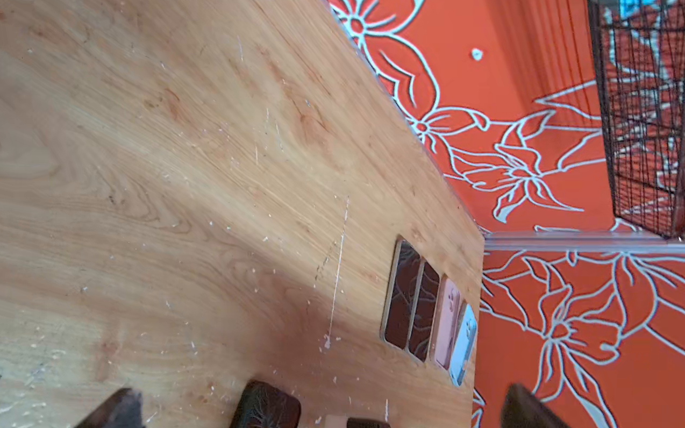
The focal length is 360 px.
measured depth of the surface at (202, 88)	31 centimeters.
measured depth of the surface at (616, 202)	54 centimeters.
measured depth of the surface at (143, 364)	26 centimeters.
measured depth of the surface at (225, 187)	32 centimeters.
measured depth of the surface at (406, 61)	56 centimeters.
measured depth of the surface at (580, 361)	82 centimeters.
